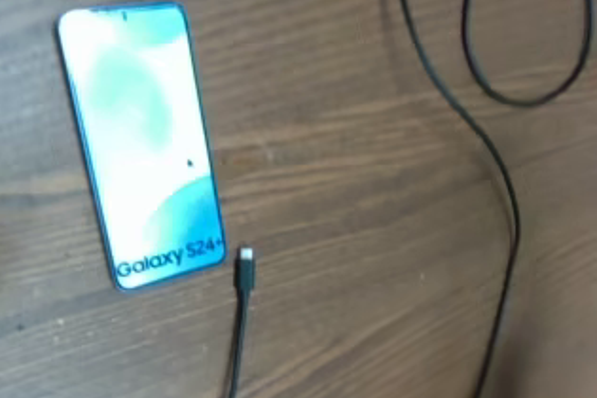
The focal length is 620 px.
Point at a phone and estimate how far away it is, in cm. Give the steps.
Pixel: (126, 42)
Edges: (117, 6), (175, 275)
Span in pixels = √((175 − 117)² + (275 − 6)²) = 275 px
Real span ≈ 15.7 cm
Depth = focal length × real span / span in pixels = 620 × 15.7 / 275 = 35.4 cm
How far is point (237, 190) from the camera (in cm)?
40.1
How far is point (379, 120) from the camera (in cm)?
44.8
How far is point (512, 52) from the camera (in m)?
0.50
